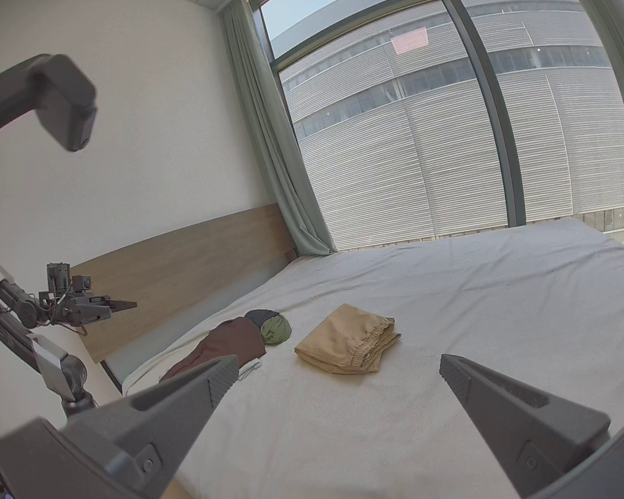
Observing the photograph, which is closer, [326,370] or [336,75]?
[326,370]

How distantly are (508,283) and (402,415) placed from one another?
1.830 ft

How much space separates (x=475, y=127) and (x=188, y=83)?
191.1 cm

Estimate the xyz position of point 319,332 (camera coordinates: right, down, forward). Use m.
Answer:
(0.018, 0.243, 0.614)

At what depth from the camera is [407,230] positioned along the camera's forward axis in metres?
1.405

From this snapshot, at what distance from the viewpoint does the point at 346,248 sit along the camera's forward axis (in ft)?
5.467

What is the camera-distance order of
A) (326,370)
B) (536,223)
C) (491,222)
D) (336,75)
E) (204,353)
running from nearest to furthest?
(326,370) → (204,353) → (536,223) → (491,222) → (336,75)

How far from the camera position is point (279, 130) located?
1.471 meters

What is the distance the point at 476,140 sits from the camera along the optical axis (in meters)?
1.028

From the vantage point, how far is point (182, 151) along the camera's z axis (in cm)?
116.3

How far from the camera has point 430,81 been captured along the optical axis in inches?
41.20

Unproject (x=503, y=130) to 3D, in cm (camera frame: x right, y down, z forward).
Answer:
(103.6, -66.7, 82.9)

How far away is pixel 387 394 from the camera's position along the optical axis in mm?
380

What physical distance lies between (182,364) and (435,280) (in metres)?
0.956

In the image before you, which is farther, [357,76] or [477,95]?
[357,76]

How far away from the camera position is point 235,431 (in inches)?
15.51

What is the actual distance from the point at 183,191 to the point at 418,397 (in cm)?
139.1

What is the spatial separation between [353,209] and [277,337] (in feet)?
3.621

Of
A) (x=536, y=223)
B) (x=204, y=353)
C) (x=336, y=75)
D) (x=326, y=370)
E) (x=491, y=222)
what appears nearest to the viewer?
(x=326, y=370)

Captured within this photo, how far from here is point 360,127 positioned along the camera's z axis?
1361mm

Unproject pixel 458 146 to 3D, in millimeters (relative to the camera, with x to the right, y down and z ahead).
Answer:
(901, -647, 1094)

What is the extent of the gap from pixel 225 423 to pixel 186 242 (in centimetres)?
93.6

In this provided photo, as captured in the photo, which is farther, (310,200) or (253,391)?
(310,200)
